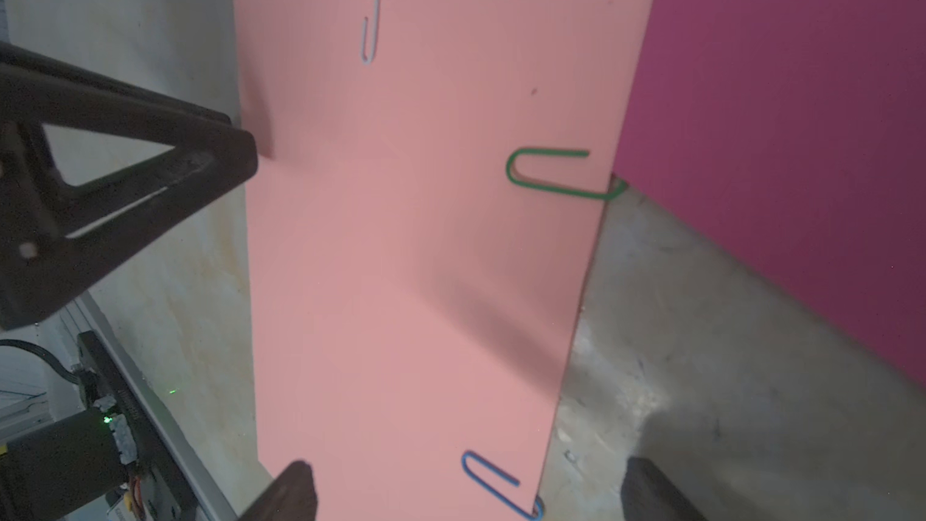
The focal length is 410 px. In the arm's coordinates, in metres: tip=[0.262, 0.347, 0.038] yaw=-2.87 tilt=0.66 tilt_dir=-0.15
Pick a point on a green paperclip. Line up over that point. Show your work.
Green paperclip: pixel (558, 176)
Going straight down, the gripper lands at: (526, 412)
Error right in the picture ~ 0.007 m
Error up in the picture ~ 0.061 m
Picture right, in the arm's axes = (cos(yaw), sin(yaw)) = (cos(-2.87), sin(-2.87)) = (-0.963, -0.268)
Picture up, in the arm's axes = (-sin(yaw), cos(yaw)) = (0.268, -0.963)
Move = error right * picture right + error up * picture up = 0.007 * (-0.963, -0.268) + 0.061 * (0.268, -0.963) = (0.010, -0.061) m
Goal = tip + move = (0.262, 0.347) + (0.010, -0.061) = (0.272, 0.286) m
Distance to move = sqrt(0.010**2 + (-0.061)**2) = 0.062 m
Lined up already (within 0.02 m)? 0.062 >= 0.02, so no
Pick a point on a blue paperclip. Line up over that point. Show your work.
Blue paperclip: pixel (501, 485)
Going straight down, the gripper lands at: (526, 412)
Error right in the picture ~ -0.008 m
Error up in the picture ~ -0.027 m
Picture right, in the arm's axes = (cos(yaw), sin(yaw)) = (cos(-2.87), sin(-2.87)) = (-0.963, -0.268)
Picture up, in the arm's axes = (-sin(yaw), cos(yaw)) = (0.268, -0.963)
Move = error right * picture right + error up * picture up = -0.008 * (-0.963, -0.268) + (-0.027) * (0.268, -0.963) = (0.000, 0.028) m
Goal = tip + move = (0.262, 0.347) + (0.000, 0.028) = (0.262, 0.375) m
Distance to move = sqrt(0.000**2 + 0.028**2) = 0.028 m
Lined up already (within 0.02 m)? 0.028 >= 0.02, so no
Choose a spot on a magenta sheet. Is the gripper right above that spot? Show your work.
Magenta sheet: pixel (842, 132)
Going straight down, the gripper lands at: (526, 412)
Error right in the picture ~ 0.056 m
Error up in the picture ~ 0.072 m
Picture right, in the arm's axes = (cos(yaw), sin(yaw)) = (cos(-2.87), sin(-2.87)) = (-0.963, -0.268)
Picture up, in the arm's axes = (-sin(yaw), cos(yaw)) = (0.268, -0.963)
Move = error right * picture right + error up * picture up = 0.056 * (-0.963, -0.268) + 0.072 * (0.268, -0.963) = (-0.035, -0.084) m
Goal = tip + move = (0.262, 0.347) + (-0.035, -0.084) = (0.227, 0.263) m
Distance to move = sqrt((-0.035)**2 + (-0.084)**2) = 0.091 m
Lined up (within 0.02 m)? 0.091 >= 0.02, so no
